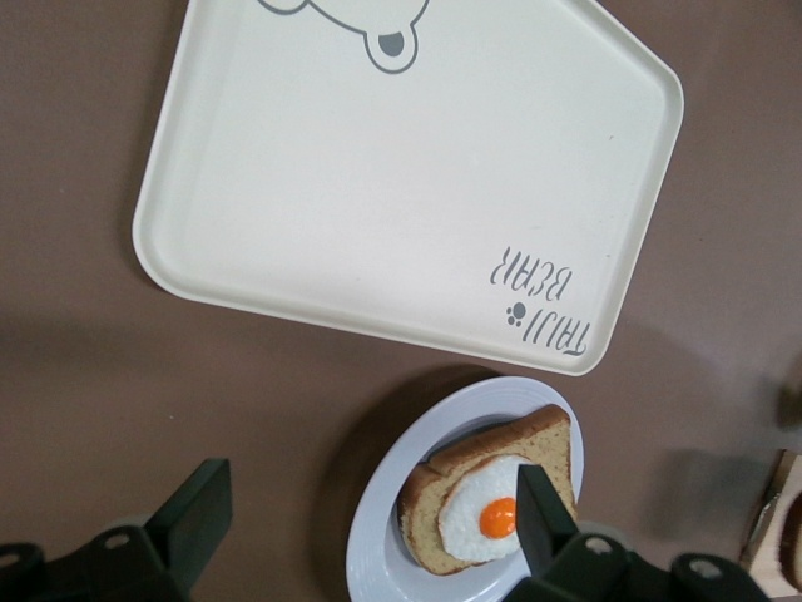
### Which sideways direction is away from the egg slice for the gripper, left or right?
Left.

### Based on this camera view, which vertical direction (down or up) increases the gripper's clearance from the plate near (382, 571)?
Up.

